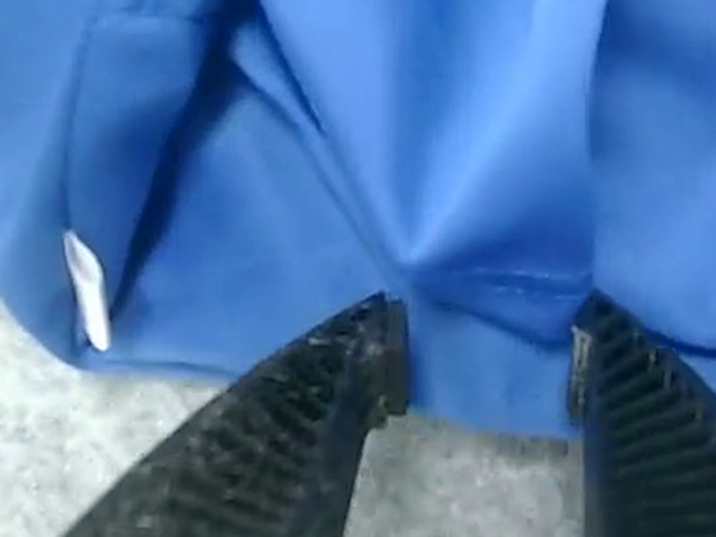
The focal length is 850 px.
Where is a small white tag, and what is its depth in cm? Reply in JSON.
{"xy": [85, 290], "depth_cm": 14.0}
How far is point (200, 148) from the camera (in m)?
0.142
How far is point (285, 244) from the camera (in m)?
0.142
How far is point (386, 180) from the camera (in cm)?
12.6
